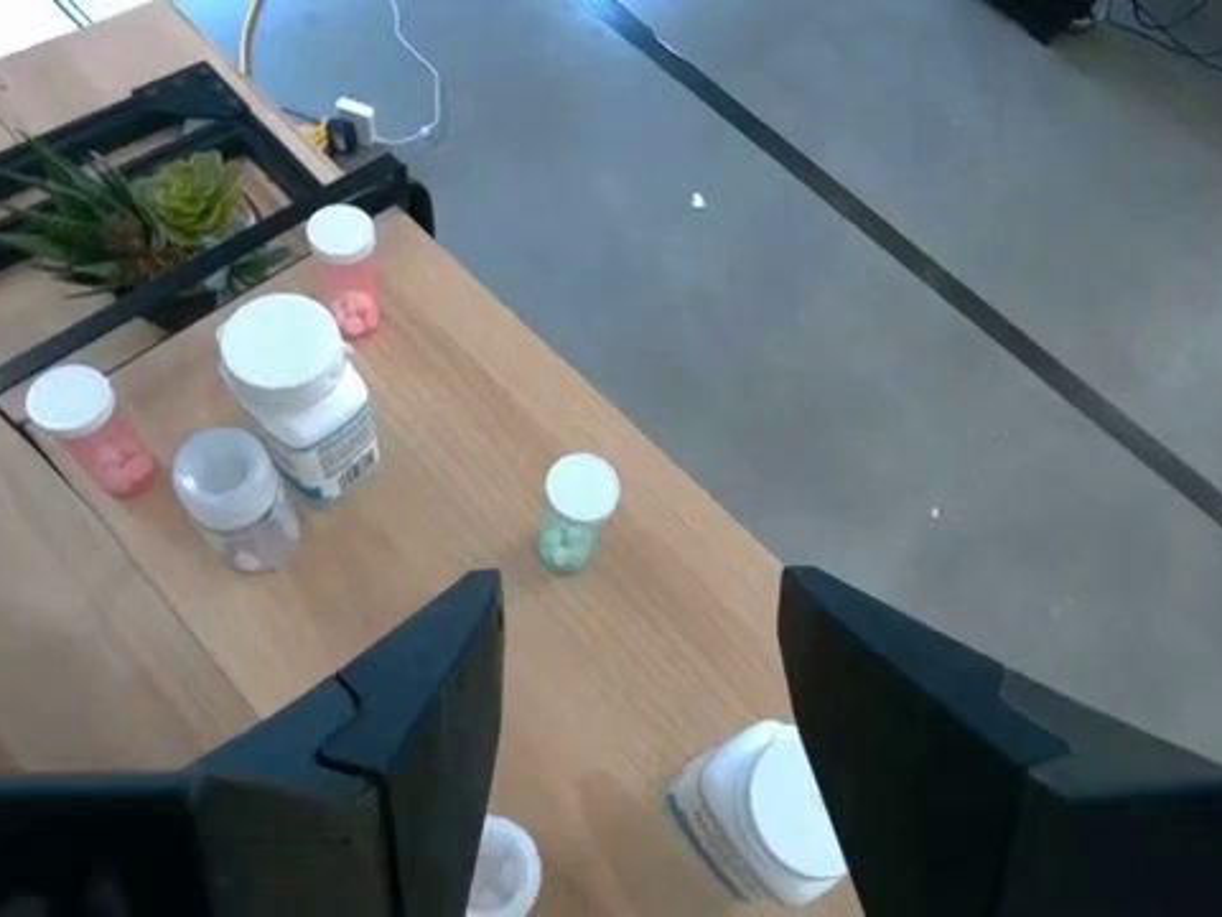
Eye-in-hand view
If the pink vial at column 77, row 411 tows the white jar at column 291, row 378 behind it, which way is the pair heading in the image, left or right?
left
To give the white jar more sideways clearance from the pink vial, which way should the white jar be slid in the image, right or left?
right
